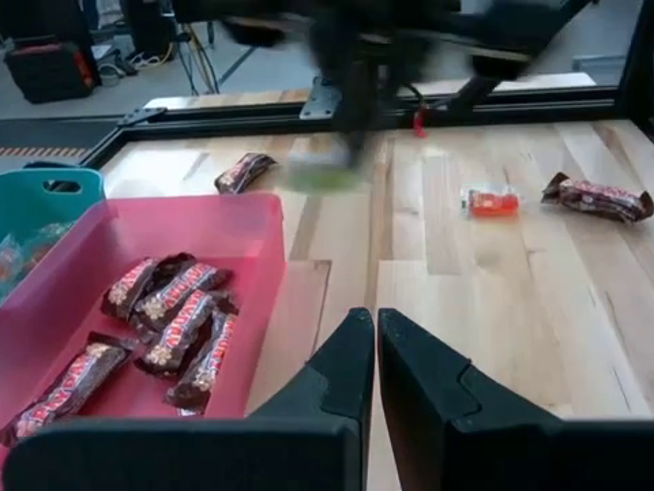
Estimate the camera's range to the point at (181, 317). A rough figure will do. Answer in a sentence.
From the viewpoint of this photo, the point at (181, 317) is 14 inches away.
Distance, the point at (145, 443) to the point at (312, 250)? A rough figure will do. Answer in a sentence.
The 3D distance between the point at (145, 443) and the point at (312, 250) comes to 16 inches.
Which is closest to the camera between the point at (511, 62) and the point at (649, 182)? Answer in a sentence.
Of the point at (511, 62) and the point at (649, 182), the shallower in depth is the point at (511, 62).
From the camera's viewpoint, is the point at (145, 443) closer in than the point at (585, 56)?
Yep.
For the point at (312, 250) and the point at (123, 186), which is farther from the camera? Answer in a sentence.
For the point at (312, 250) versus the point at (123, 186), the deeper object is the point at (123, 186).
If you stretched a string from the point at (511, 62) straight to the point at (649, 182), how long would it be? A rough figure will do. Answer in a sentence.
The point at (649, 182) lies at a distance from the point at (511, 62) of about 13 inches.
